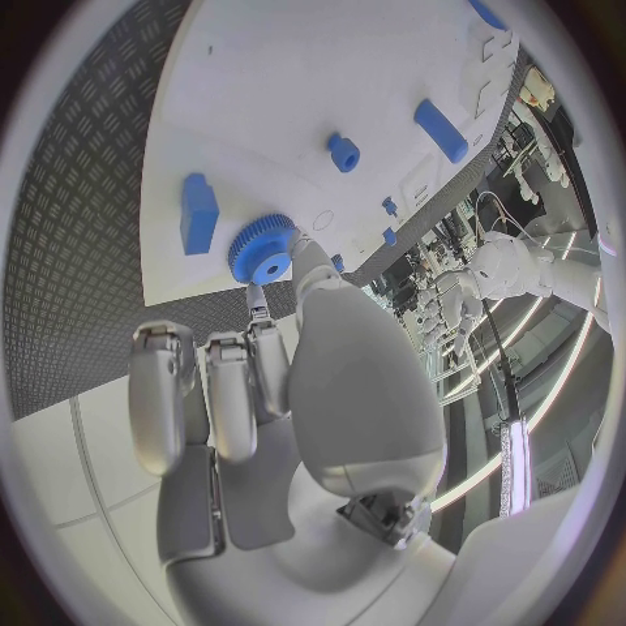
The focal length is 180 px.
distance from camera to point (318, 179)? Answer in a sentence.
The camera is separated from point (318, 179) by 11.3 centimeters.
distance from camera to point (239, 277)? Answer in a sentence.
The camera is separated from point (239, 277) by 13.2 centimeters.
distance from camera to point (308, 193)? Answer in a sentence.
The camera is separated from point (308, 193) by 12.1 centimeters.
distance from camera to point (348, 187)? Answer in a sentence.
The camera is separated from point (348, 187) by 13.9 centimeters.
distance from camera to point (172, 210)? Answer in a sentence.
The camera is separated from point (172, 210) by 7.0 centimeters.
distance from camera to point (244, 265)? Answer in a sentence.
The camera is separated from point (244, 265) by 12.6 centimeters.
